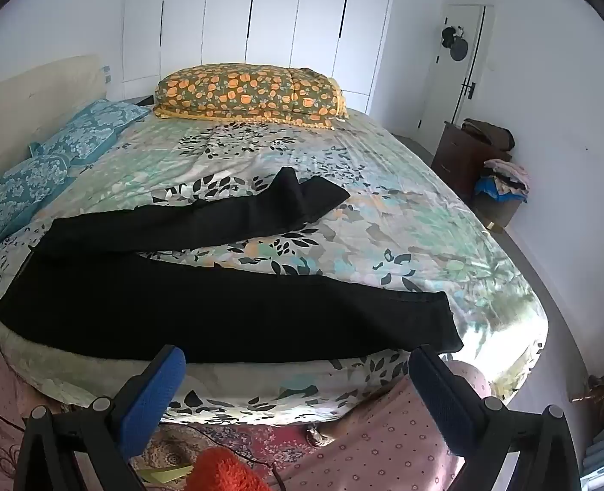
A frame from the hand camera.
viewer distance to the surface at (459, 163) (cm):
171.3
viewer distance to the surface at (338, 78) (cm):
204.1
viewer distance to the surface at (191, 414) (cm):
31.6
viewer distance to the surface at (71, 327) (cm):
29.2
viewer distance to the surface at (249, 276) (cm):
43.3
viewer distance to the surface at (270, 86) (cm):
103.9
